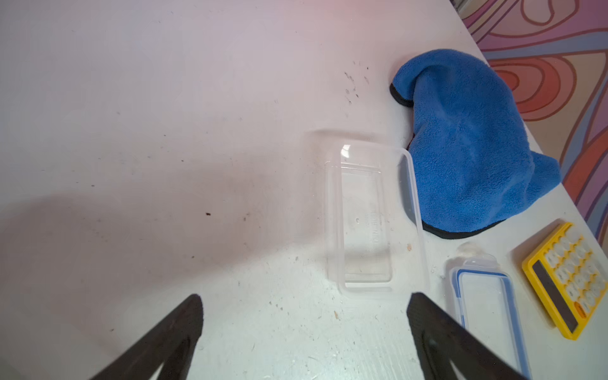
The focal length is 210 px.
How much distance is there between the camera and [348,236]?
229 mm

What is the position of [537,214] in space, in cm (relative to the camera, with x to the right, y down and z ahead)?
(33.3, 3.6, 30.4)

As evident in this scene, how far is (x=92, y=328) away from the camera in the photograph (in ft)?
0.53

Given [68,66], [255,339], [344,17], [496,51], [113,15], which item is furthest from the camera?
[496,51]

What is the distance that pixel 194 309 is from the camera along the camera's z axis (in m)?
0.09

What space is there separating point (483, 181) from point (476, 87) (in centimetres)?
11.2

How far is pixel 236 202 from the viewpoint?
21.3cm

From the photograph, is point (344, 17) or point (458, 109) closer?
point (458, 109)

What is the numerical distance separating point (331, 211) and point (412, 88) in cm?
21.0

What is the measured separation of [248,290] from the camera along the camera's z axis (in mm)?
192

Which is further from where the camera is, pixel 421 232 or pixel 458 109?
pixel 458 109

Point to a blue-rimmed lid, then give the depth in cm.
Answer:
(486,316), 23.8 cm

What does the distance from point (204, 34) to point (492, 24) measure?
0.55 m

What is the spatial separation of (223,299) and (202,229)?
0.06 m

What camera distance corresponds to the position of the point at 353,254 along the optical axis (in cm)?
22.4

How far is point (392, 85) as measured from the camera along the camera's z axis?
31.2 centimetres

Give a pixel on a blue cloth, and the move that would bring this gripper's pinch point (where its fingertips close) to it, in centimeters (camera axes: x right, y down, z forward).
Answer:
[467,148], offset (20.1, -9.6, 16.8)

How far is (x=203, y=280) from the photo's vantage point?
0.611ft

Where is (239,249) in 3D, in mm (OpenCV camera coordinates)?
(-62, 55, 200)
